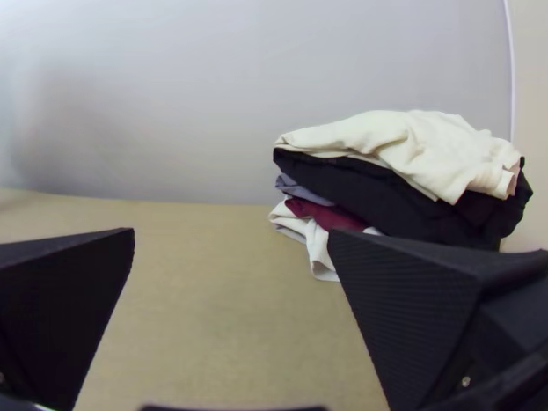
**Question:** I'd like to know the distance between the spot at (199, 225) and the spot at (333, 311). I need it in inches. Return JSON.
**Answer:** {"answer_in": 11.1}

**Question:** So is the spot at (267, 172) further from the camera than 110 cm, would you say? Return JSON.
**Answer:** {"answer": false}

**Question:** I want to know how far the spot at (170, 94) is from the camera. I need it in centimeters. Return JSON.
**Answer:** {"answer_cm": 59.7}

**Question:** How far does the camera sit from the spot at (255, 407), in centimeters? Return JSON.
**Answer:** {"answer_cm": 18.8}

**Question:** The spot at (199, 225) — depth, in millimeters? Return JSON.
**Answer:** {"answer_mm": 494}

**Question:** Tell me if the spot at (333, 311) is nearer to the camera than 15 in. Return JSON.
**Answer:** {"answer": true}

